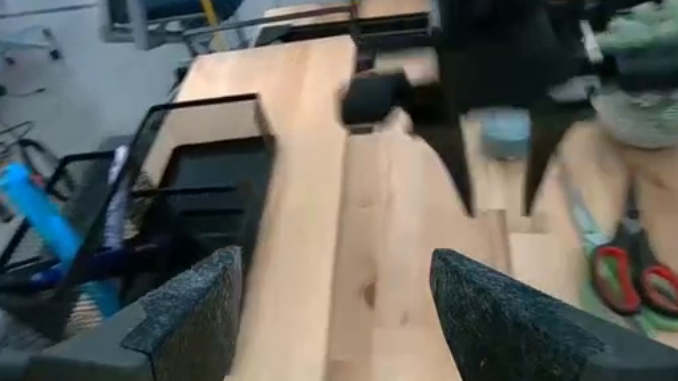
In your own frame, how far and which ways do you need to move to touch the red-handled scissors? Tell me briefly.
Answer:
Estimate: 295 mm right, 148 mm down and 224 mm forward.
